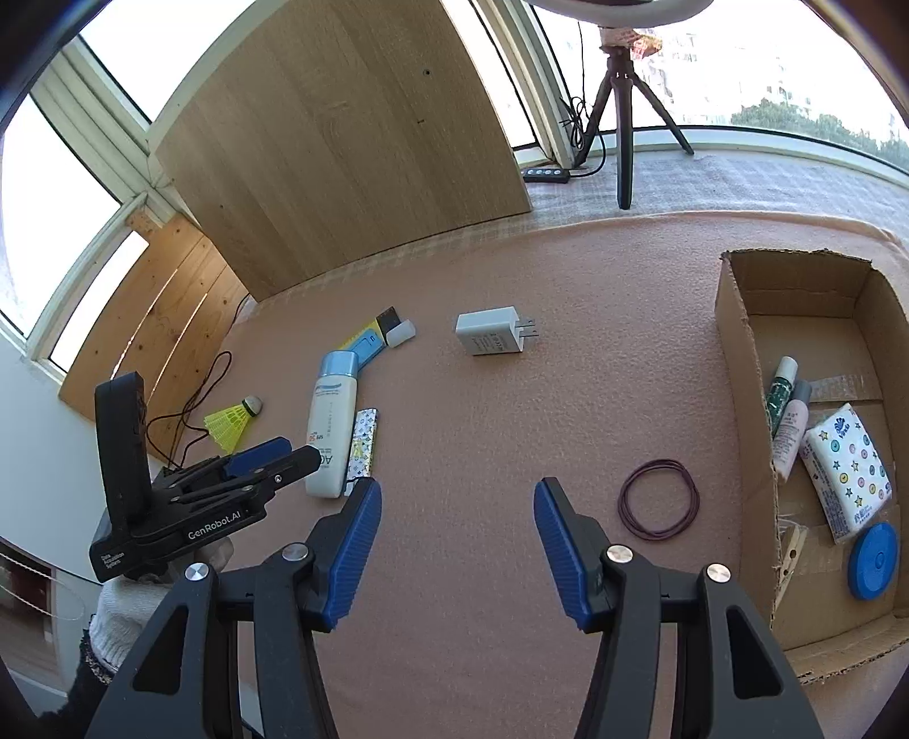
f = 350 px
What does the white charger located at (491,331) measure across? 3.8 cm
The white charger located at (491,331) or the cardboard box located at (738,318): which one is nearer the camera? the cardboard box
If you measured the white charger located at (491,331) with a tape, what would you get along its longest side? 6.1 cm
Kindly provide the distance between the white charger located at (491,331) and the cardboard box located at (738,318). 18.0 cm
